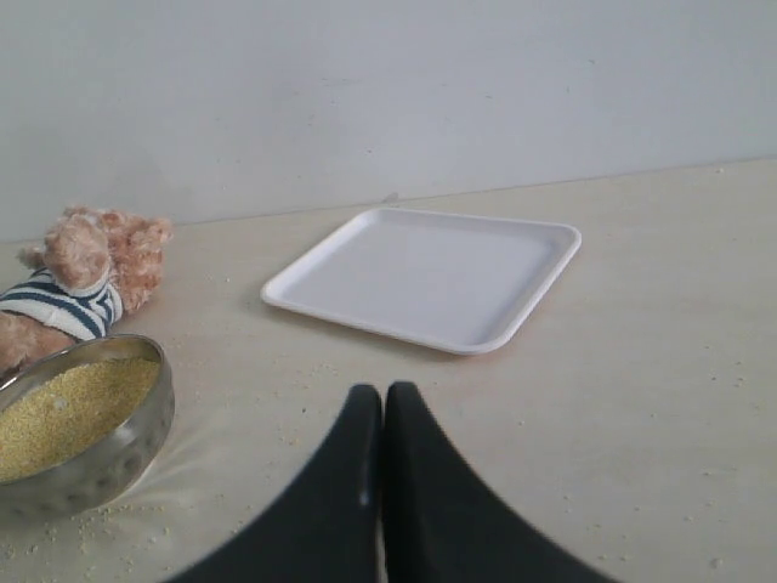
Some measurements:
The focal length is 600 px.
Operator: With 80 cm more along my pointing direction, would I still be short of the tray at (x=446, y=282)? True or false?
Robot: False.
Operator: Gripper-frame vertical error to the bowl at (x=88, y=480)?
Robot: Down 16.8 cm.
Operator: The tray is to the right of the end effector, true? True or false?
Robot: True.
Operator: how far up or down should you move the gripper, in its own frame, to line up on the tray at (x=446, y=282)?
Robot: Down 12.7 cm.
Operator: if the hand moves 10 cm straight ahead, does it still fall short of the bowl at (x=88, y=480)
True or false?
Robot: True.
